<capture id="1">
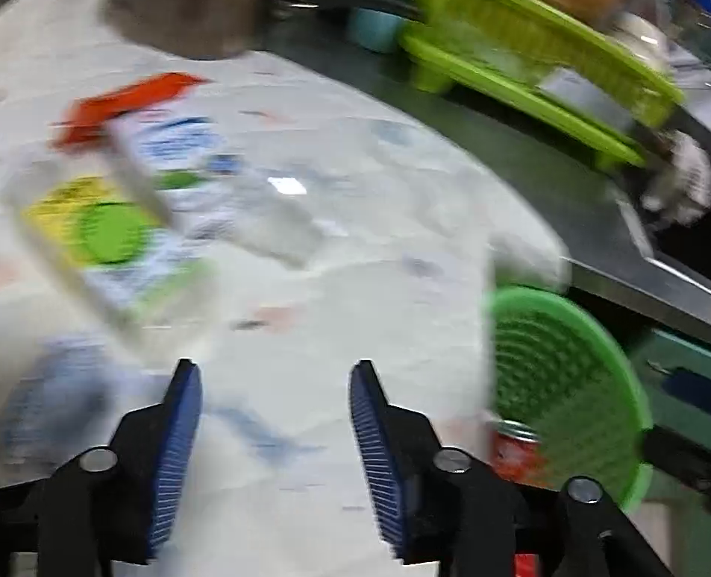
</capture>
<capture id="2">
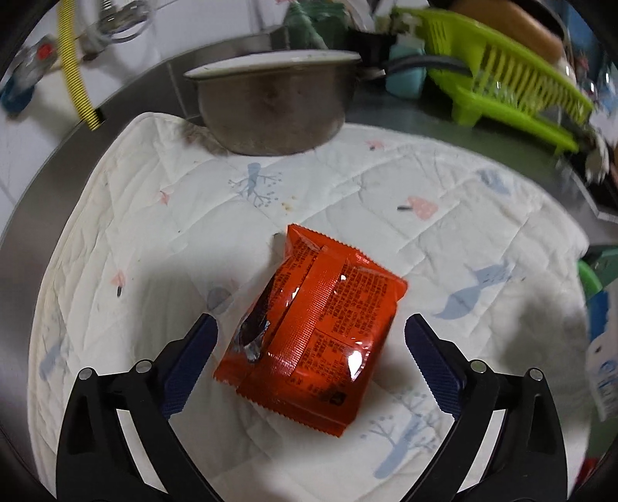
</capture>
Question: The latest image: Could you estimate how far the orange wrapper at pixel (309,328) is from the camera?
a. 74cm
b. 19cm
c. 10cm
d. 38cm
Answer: c. 10cm

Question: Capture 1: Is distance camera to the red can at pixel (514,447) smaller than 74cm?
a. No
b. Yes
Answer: b. Yes

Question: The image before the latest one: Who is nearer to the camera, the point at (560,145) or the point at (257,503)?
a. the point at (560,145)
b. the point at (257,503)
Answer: b. the point at (257,503)

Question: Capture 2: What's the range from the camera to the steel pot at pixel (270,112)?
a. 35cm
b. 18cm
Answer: b. 18cm

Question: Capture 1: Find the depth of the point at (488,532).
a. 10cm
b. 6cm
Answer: b. 6cm

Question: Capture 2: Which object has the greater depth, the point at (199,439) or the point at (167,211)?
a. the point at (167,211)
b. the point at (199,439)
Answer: a. the point at (167,211)

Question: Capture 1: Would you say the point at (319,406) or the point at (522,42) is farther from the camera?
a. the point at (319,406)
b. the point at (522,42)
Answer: b. the point at (522,42)

